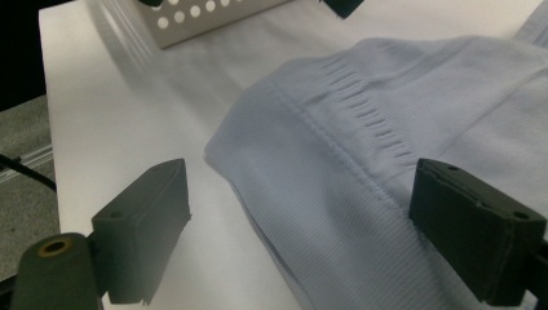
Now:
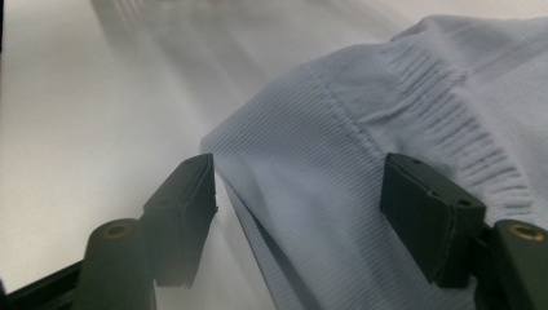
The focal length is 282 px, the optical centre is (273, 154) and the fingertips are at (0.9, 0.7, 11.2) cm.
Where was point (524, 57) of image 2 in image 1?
[432, 65]
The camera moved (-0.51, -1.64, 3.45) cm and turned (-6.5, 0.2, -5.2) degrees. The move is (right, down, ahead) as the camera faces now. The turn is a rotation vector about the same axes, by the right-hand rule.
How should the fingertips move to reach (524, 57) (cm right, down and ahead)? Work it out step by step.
Same point in image 1: (432, 65)
Lens distortion: small
Without the rotation = (432, 65) rotated by (6.5, -0.2, 5.2) degrees = (446, 44)
Parallax in x = 446 - 524 = -78 px
Pixels from centre = 446 - 273 = 173 px
Depth = (focal length · move right - pixels from centre · move ahead) / parallax = (282 · (-0.51) - 173 · 3.45) / (-78) = (-143.82 - 596.85) / (-78) = -740.67 / (-78) = 9.5 cm
Right of the camera = (x - centre x) · depth / focal length = (524 - 273) · 9.5 / 282 = 8.5 cm
Down from the camera = (y - centre y) · depth / focal length = (57 - 154) · 9.5 / 282 = -3.3 cm
Offset = (right, down, depth) - fingertips = (8.5, -3.3, 9.5) - (0.9, 0.7, 11.2) = (7.6, -4.0, -1.7) cm
Between the fingers? no
